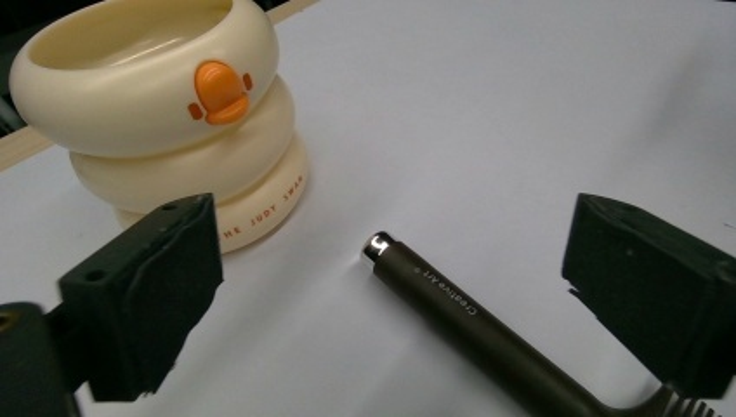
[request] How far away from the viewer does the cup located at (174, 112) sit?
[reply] 12.8 centimetres
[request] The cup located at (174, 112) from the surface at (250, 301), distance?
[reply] 8.8 centimetres
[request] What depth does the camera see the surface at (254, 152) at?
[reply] 16.0 centimetres
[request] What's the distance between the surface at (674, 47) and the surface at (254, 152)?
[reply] 33.1 centimetres
